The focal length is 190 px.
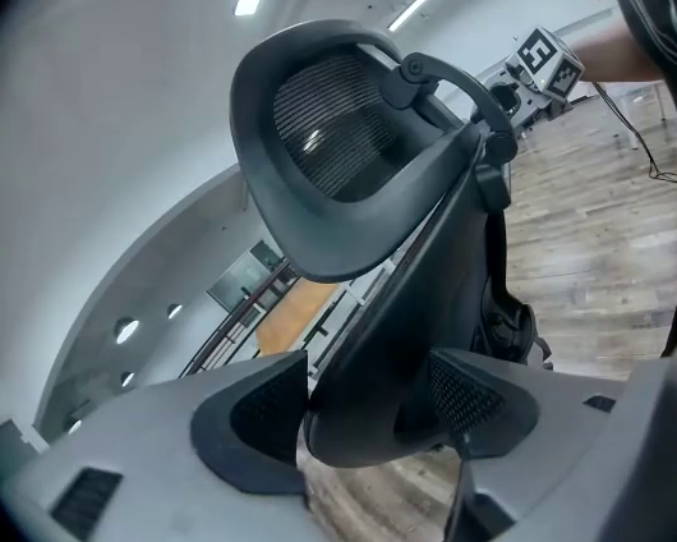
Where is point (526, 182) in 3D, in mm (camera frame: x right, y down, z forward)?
(2174, -1027, 1473)

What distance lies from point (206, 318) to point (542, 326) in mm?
8160

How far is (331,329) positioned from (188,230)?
15.066 ft

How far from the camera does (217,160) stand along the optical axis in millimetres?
1802

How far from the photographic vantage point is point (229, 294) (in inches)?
265.00

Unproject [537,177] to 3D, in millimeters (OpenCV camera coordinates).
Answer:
(2263, -1073, 1370)

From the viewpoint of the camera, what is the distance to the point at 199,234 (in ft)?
15.692

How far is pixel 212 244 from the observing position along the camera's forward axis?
215.60 inches

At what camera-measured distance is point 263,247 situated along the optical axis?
7.163 m

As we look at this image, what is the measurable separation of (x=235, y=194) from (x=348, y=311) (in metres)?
4.981

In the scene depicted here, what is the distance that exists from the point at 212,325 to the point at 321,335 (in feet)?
19.896

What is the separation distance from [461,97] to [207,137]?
4665 millimetres

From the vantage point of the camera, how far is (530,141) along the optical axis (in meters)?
1.884

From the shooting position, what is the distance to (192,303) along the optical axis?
6.117m

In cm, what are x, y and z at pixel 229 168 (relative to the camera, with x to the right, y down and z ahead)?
(-122.6, -109.3, 184.6)

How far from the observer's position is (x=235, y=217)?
570.8 centimetres

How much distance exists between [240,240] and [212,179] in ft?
17.143

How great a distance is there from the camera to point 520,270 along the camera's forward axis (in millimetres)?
1024
